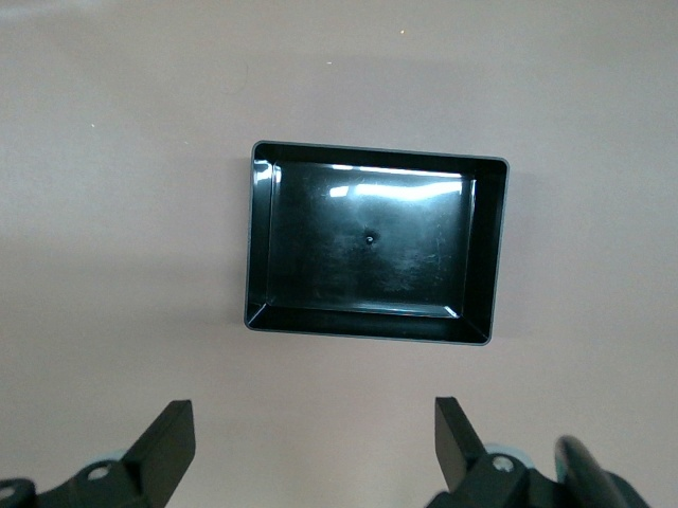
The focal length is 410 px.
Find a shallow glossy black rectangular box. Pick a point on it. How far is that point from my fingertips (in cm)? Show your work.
Where the fingertips would meet: pixel (314, 404), depth ≈ 16.4 cm
Shallow glossy black rectangular box: pixel (375, 242), depth ≈ 61.6 cm
Ahead = object depth - fingertip depth = 61.6 - 16.4 = 45.2 cm
Right of the fingertips ≈ 6.1 cm
Down from the fingertips ≈ -7.9 cm
Straight-line distance = sqrt(ahead^2 + right^2 + down^2) = sqrt(45.2^2 + 6.1^2 + (-7.9)^2) = 46.3 cm
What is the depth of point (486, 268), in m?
0.560
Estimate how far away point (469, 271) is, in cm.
60.9
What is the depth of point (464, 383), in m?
0.635
